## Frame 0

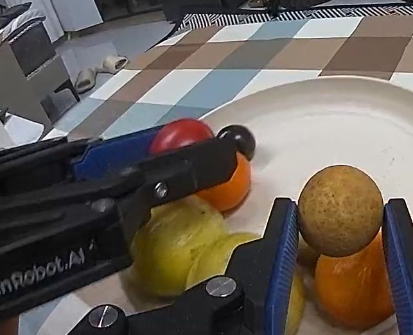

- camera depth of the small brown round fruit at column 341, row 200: 4 inches
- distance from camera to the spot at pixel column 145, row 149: 7 inches
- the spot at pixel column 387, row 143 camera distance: 8 inches
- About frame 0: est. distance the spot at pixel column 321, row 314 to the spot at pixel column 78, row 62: 100 inches
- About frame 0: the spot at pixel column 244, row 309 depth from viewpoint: 3 inches
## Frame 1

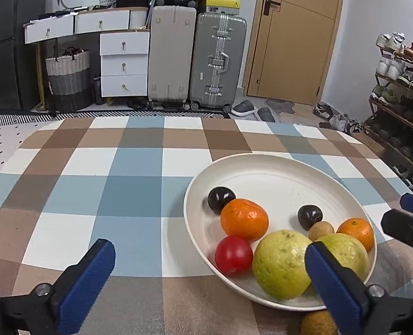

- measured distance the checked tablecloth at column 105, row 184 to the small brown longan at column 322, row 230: 9 inches
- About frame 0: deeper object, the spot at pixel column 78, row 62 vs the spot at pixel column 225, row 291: The spot at pixel column 78, row 62
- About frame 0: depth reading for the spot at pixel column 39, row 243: 4 inches
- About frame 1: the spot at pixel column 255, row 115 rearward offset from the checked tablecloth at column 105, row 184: 55 inches
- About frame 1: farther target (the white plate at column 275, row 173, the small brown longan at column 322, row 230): The white plate
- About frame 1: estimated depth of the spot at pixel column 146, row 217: 8 inches
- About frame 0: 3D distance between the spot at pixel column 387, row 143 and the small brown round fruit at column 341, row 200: 5 inches
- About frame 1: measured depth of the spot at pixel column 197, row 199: 8 inches
